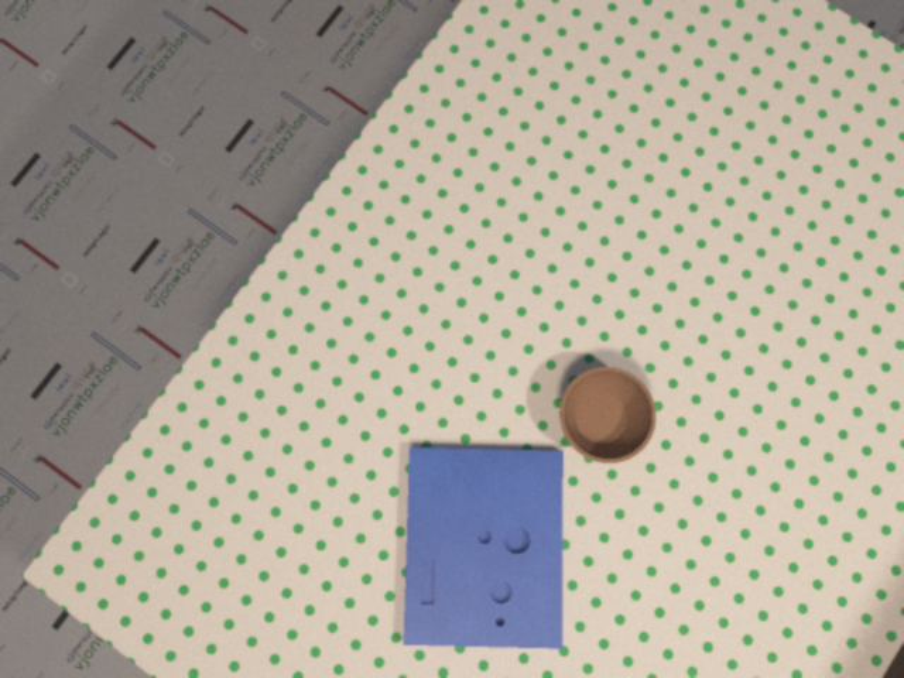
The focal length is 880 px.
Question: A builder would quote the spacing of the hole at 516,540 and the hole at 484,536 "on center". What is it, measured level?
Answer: approximately 29 millimeters

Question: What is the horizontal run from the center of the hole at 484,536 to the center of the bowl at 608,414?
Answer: approximately 151 millimeters

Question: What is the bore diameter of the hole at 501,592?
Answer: approximately 19 millimeters

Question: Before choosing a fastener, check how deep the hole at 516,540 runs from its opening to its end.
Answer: approximately 8 millimeters

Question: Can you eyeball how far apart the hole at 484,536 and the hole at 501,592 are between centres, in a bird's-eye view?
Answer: approximately 50 millimeters

